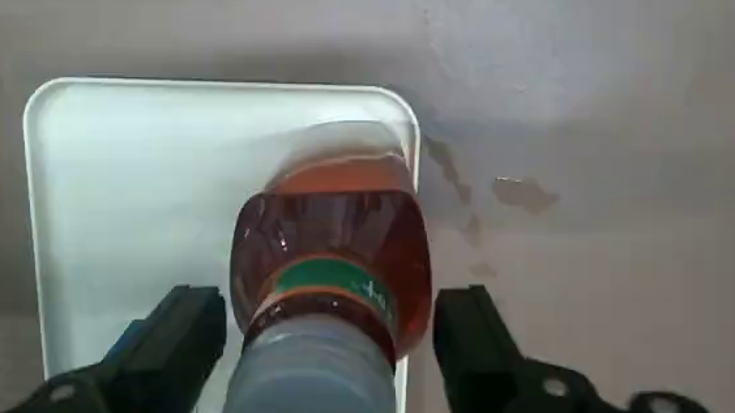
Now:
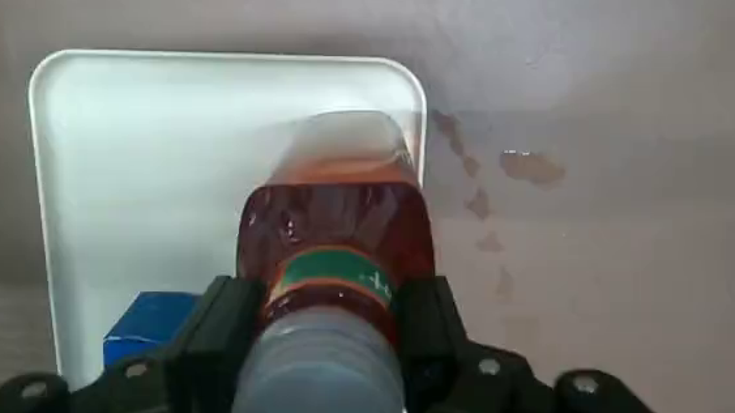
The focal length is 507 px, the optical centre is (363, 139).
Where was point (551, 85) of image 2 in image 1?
[543, 111]
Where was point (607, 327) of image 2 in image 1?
[603, 353]
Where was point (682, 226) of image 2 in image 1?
[675, 251]
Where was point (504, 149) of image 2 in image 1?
[497, 176]
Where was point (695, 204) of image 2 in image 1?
[688, 229]
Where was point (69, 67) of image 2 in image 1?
[65, 94]
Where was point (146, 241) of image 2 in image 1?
[139, 267]
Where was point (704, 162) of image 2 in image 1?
[696, 187]
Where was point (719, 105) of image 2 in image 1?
[710, 130]
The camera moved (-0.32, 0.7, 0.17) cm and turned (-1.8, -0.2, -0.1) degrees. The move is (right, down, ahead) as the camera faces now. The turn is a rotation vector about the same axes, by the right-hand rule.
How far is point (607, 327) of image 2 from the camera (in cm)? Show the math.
In image 1: (603, 353)
Lens distortion: small
With the camera's turn undone = (603, 353) rotated by (1.8, 0.2, 0.1) degrees = (602, 335)
Disparity in y = 335 - 327 = 8 px, too small to triangulate
Estimated depth: about 37.8 cm
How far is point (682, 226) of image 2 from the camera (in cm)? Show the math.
In image 1: (675, 251)
Lens distortion: small
With the camera's turn undone = (675, 251) rotated by (1.8, 0.2, 0.1) degrees = (675, 235)
Disparity in y = 235 - 226 = 9 px, too small to triangulate
Estimated depth: about 36.2 cm
